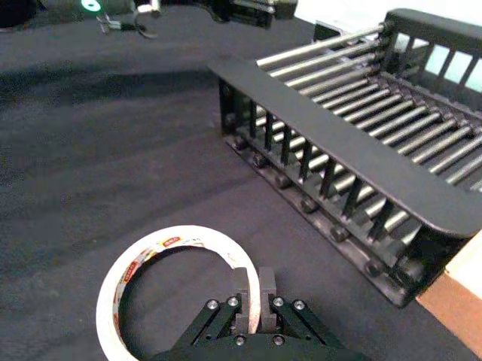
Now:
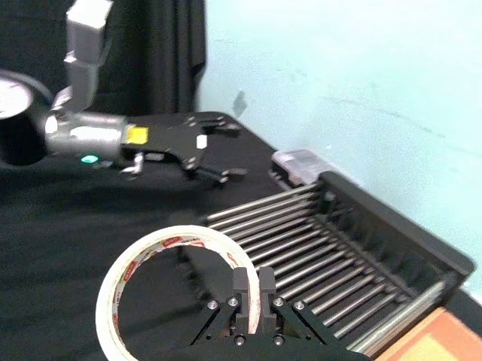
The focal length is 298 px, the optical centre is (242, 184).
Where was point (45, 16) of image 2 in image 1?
out of view
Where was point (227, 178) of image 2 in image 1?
[274, 9]
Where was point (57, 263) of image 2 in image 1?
[81, 149]
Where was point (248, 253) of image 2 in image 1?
[304, 118]
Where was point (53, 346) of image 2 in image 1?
[92, 225]
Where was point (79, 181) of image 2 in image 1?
[91, 74]
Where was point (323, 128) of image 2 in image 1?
out of view
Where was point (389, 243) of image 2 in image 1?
out of view
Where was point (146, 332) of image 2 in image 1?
[196, 205]
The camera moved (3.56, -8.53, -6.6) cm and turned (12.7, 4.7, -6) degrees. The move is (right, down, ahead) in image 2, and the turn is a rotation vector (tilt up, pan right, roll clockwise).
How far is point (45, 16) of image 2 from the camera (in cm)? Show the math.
In image 1: out of view, so can't triangulate
Estimated depth ≈ 86.9 cm
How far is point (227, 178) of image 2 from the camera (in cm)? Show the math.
In image 1: (274, 9)
Lens distortion: small
Corrected for the turn = (274, 9) rotated by (-12.7, -4.7, 6) degrees = (261, 92)
Disparity in y = 92 − 178 = -86 px
Pixels from centre = 92 − 184 = -92 px
Depth = (focal length × move down − pixels from centre × move ahead) / disparity = (298 × (-8.53) − (-92) × (-6.6)) / (-86) = (-2541.94 − 607.2) / (-86) = -3149.14 / (-86) = 36.6 cm
